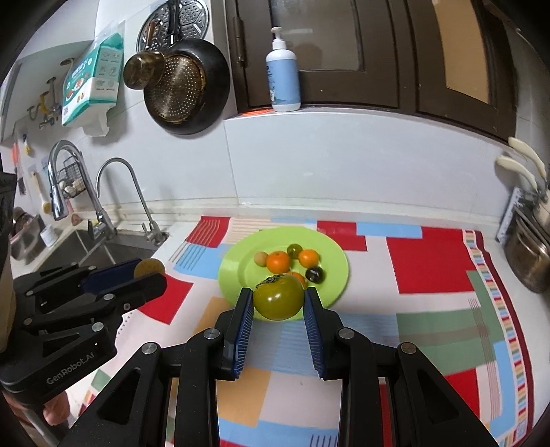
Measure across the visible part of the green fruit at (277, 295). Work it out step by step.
True span ~ 2.5 cm
Edge pixels: (271, 276), (286, 318)
Span in the image = sqrt((286 - 271)**2 + (318 - 276)**2) = 45 px
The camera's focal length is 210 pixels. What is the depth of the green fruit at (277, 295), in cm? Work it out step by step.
Distance from the camera = focal length * true span / span in the image = 210 * 2.5 / 45 = 11.7 cm
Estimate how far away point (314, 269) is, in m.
0.321
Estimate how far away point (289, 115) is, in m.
0.351
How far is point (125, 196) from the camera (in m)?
0.573
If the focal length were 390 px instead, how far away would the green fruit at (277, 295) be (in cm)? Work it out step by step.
Distance from the camera = focal length * true span / span in the image = 390 * 2.5 / 45 = 21.7 cm
